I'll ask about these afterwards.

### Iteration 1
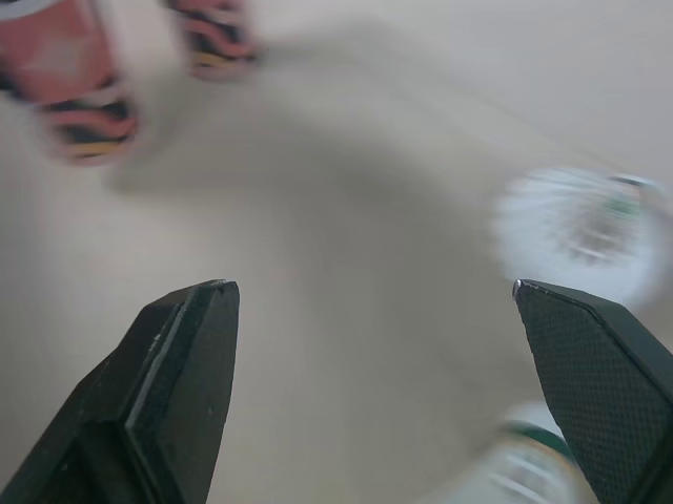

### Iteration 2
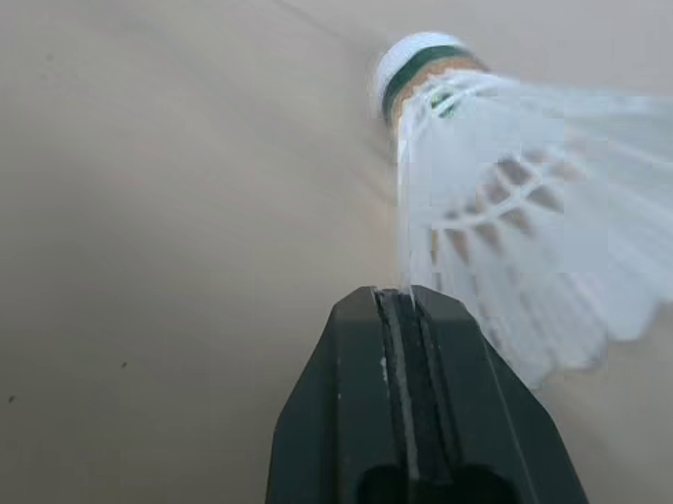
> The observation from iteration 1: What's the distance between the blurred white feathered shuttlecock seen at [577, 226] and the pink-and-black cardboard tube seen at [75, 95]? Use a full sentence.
The Euclidean distance from the blurred white feathered shuttlecock seen at [577, 226] to the pink-and-black cardboard tube seen at [75, 95] measures 24.2 cm.
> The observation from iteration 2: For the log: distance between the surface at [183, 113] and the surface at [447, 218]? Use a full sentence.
The distance of the surface at [183, 113] from the surface at [447, 218] is about 6.4 cm.
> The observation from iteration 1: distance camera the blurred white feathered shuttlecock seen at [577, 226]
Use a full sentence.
The estimated depth of the blurred white feathered shuttlecock seen at [577, 226] from the camera is 18.6 cm.
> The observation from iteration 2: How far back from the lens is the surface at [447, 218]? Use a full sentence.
The camera is separated from the surface at [447, 218] by 12.6 cm.
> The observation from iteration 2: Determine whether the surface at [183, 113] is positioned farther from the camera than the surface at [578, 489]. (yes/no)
yes
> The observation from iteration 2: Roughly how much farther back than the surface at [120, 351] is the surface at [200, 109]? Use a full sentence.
Depth-wise, the surface at [200, 109] exceeds the surface at [120, 351] by 3.0 cm.
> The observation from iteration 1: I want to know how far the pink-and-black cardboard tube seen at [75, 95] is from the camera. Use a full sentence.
The distance between the lens and the pink-and-black cardboard tube seen at [75, 95] is 19.1 cm.
